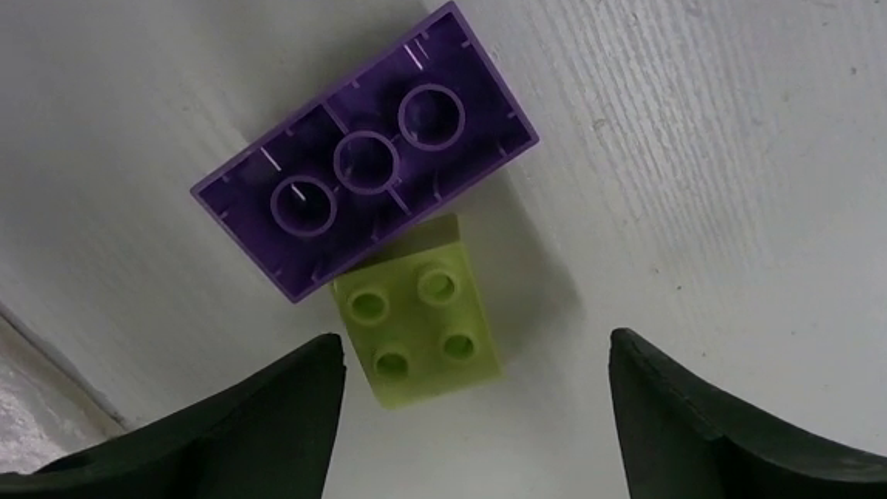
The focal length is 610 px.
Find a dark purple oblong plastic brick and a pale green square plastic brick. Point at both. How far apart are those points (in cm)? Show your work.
Dark purple oblong plastic brick: at (368, 169), depth ≈ 12.6 cm
Pale green square plastic brick: at (419, 325), depth ≈ 14.3 cm
Offset across the image ≈ 3.5 cm
Depth offset = 14.3 - 12.6 = 1.7 cm
Total distance = √(offset across the image² + depth offset²) = √(3.5² + 1.7²) = 3.9 cm
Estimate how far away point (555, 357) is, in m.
0.17
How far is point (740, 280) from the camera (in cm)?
16.9
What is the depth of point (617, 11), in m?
0.14
